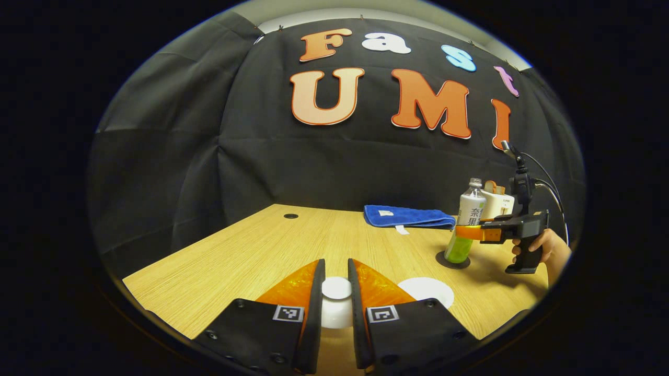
**Range to the white teacup lid @ (336, 288)?**
The white teacup lid @ (336, 288) sits about 0.102 metres away.

**please estimate depth for the wooden table @ (251, 256)**
The depth is 0.312 metres.

**Straight-line distance, the wooden table @ (251, 256) to the white teacup lid @ (336, 288)?**
About 0.293 metres, straight-line.

**How far does the camera sit from the coaster @ (441, 259)?**
About 0.313 metres.

**Guess how far the point at (200, 175) is from the lens.**
Depth: 0.503 metres.

**Estimate the camera's range to the folded blue towel @ (407, 215).**
Approximately 0.607 metres.

**Give an estimate of the distance between the folded blue towel @ (407, 215) and the point at (319, 268).**
About 0.569 metres, straight-line.

